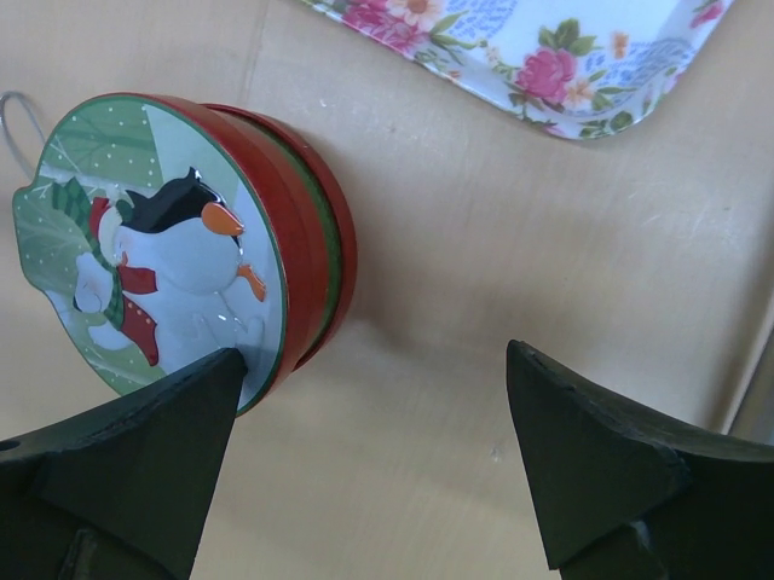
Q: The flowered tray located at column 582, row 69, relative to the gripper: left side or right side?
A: right
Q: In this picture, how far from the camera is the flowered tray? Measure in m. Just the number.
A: 0.15
